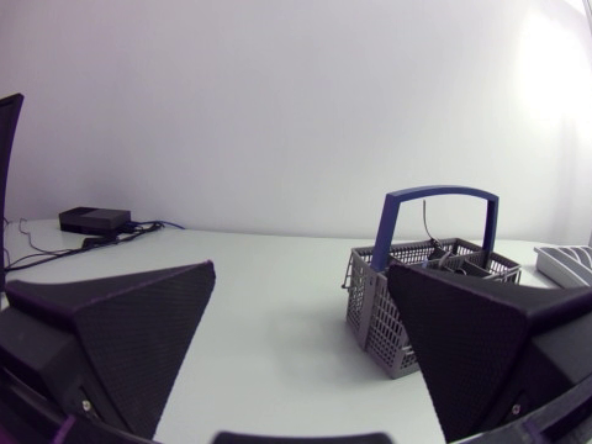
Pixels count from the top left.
Input: the basket at (x=378, y=302) or the surface at (x=528, y=223) nearer to camera
Answer in a sentence.
Output: I'd say the basket at (x=378, y=302).
Input: i need the depth for the surface at (x=190, y=249)
Tell me briefly.
Output: About 0.654m from the camera.
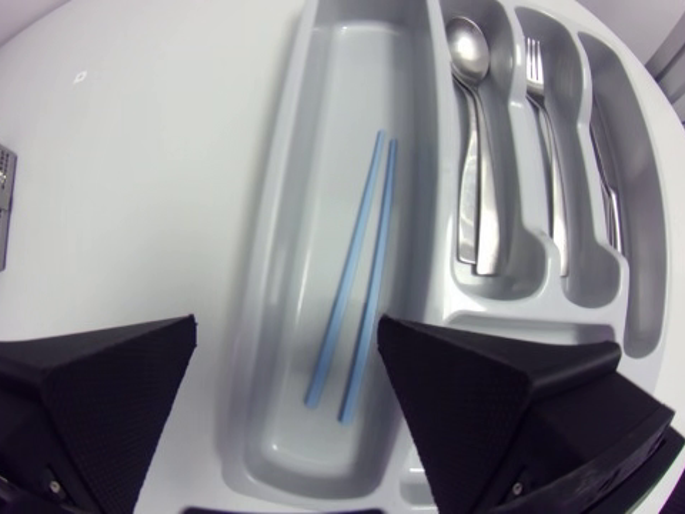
Input: the surface at (x=434, y=317) or the surface at (x=394, y=62) nearer to camera
Answer in a sentence.
Output: I'd say the surface at (x=434, y=317).
Input: i need the depth for the surface at (x=76, y=44)
Tell me briefly.
Output: About 0.247m from the camera.
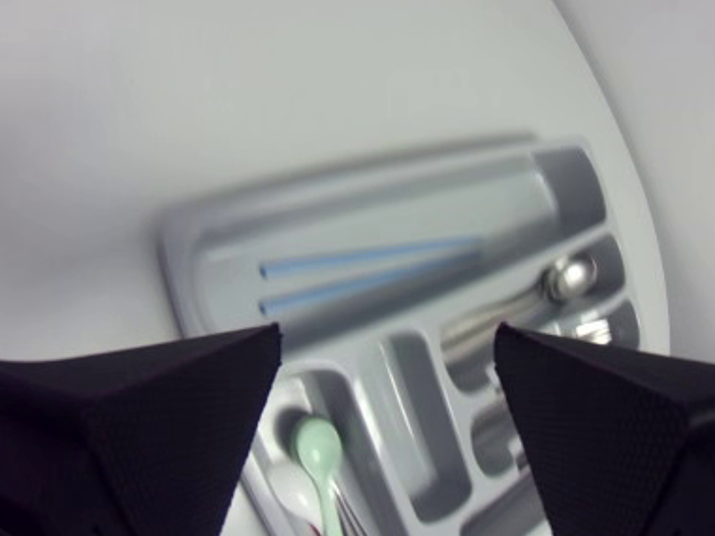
Input: the surface at (x=576, y=264) or the mint-green spoon at (x=313, y=456) nearer to camera
Answer in a sentence.
Output: I'd say the mint-green spoon at (x=313, y=456).
Input: i need the depth for the surface at (x=443, y=337)
Tell me briefly.
Output: About 0.293m from the camera.
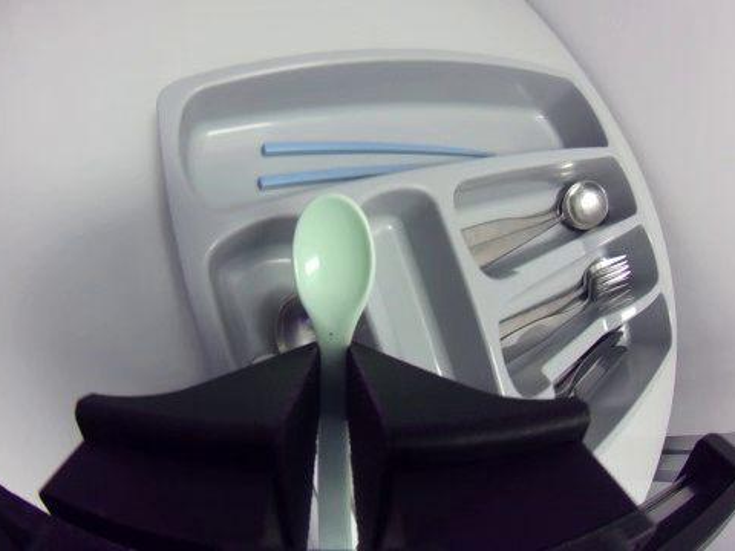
Input: the mint-green spoon at (x=333, y=268) or the surface at (x=594, y=185) nearer to camera
Answer in a sentence.
Output: I'd say the mint-green spoon at (x=333, y=268).
Input: i need the depth for the surface at (x=71, y=407)
Tell me briefly.
Output: About 0.115m from the camera.
